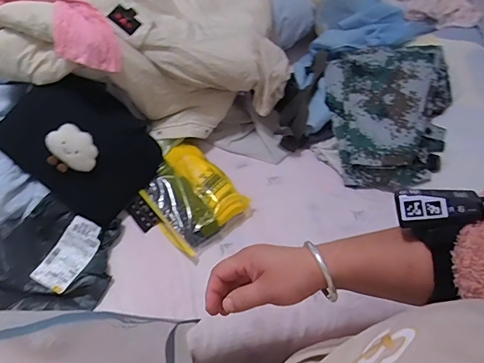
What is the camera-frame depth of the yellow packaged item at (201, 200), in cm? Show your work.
Edge pixels: (168, 141), (240, 217)
Actual span across the line of sight ≈ 23.8 cm
Span in pixels = √((240 - 168)² + (217 - 141)²) = 105 px
Focal length ≈ 400 px
Depth = focal length · actual span / span in pixels = 400 · 23.8 / 105 = 90.7 cm
